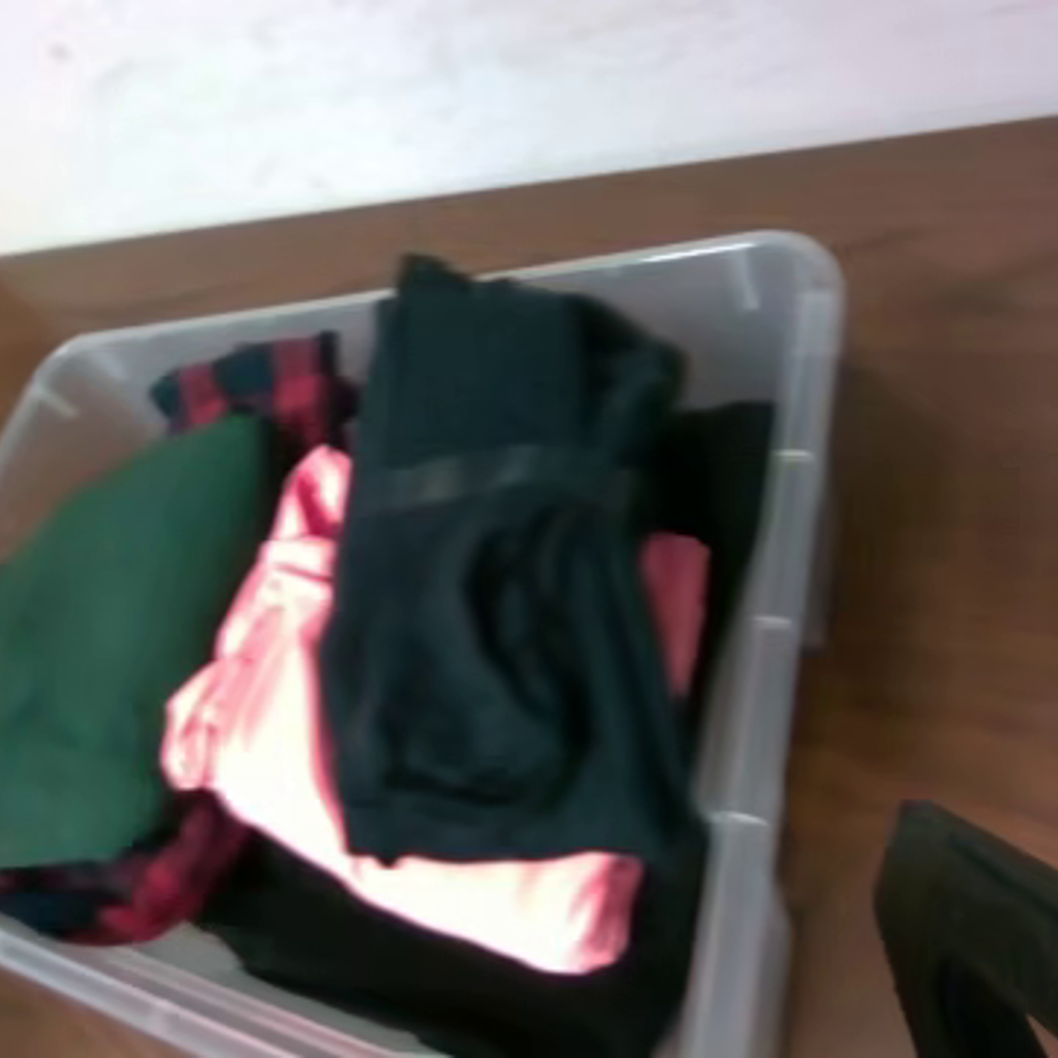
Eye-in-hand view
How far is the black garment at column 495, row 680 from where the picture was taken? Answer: 24.0cm.
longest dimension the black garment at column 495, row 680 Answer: 17.5cm.
